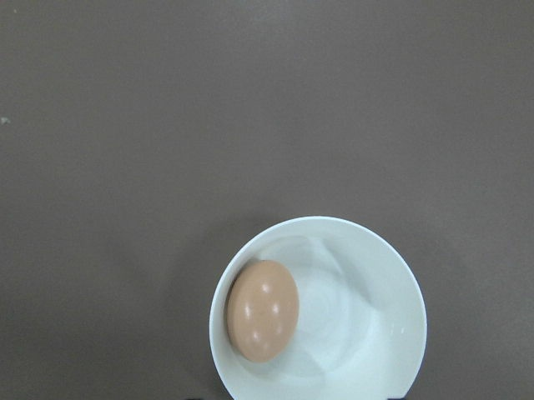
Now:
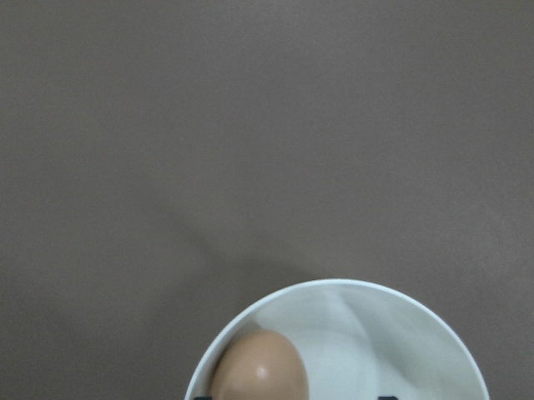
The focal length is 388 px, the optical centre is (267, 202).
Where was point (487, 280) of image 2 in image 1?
[430, 234]
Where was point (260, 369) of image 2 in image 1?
[266, 283]
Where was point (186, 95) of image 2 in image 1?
[212, 96]
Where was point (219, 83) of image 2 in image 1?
[236, 88]
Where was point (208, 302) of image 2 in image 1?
[225, 246]
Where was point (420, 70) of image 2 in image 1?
[381, 82]
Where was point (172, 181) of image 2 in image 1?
[200, 157]
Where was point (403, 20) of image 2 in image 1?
[370, 46]
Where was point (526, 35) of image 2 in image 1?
[459, 59]
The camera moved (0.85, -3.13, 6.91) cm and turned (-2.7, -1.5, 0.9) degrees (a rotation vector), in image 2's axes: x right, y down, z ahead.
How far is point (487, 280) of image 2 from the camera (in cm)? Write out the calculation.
Match in image 1: (430, 234)
Lens distortion: small
With the camera's turn undone = (430, 234) rotated by (2.7, 1.5, -0.9) degrees = (442, 213)
Disparity in y = 213 - 280 = -67 px
Pixels from centre = 213 - 202 = 11 px
Depth = (focal length · move down - pixels from centre · move ahead) / disparity = (388 · (-3.13) - 11 · 6.91) / (-67) = (-1214.44 - 76.01) / (-67) = -1290.45 / (-67) = 19.3 cm
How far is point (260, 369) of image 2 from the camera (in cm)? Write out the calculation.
Match in image 1: (266, 283)
Lens distortion: small
With the camera's turn undone = (266, 283) rotated by (2.7, 1.5, -0.9) degrees = (277, 264)
Disparity in y = 264 - 369 = -105 px
Pixels from centre = 264 - 202 = 62 px
Depth = (focal length · move down - pixels from centre · move ahead) / disparity = (388 · (-3.13) - 62 · 6.91) / (-105) = (-1214.44 - 428.42) / (-105) = -1642.86 / (-105) = 15.6 cm
